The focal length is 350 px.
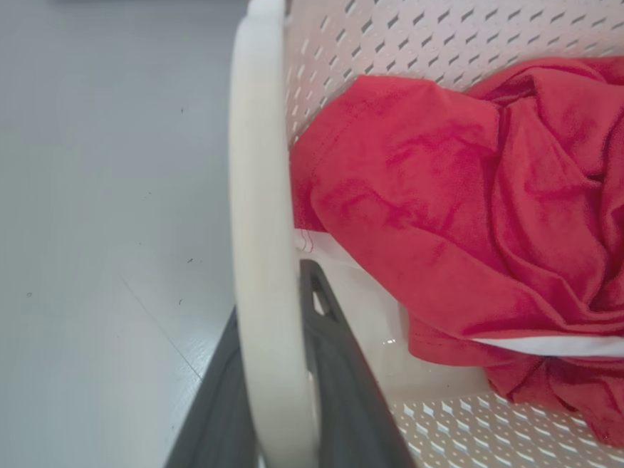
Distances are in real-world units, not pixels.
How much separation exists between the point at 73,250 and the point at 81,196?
0.039 metres

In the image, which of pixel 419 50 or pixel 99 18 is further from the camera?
pixel 99 18

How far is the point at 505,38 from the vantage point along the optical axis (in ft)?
0.612

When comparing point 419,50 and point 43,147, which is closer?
point 419,50

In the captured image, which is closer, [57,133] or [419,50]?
[419,50]

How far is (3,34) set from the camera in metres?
0.246

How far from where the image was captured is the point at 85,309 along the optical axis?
23.4cm

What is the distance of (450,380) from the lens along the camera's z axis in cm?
21.2

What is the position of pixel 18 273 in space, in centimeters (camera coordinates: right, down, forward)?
(-20.7, 2.7, 23.3)

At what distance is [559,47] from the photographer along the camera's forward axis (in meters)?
0.194

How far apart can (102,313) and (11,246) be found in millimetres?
82

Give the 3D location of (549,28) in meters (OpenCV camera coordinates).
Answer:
(0.122, -0.106, 0.185)

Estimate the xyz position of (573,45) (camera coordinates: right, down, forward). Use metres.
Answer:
(0.139, -0.101, 0.193)

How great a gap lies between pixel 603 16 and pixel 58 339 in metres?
0.370

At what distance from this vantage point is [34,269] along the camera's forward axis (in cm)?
23.5

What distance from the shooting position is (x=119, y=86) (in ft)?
0.830

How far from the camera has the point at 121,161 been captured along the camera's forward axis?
24.7 centimetres

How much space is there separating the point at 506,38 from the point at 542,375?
0.181 metres

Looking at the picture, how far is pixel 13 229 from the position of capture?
0.772ft

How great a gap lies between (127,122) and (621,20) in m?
0.296

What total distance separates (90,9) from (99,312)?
227 millimetres
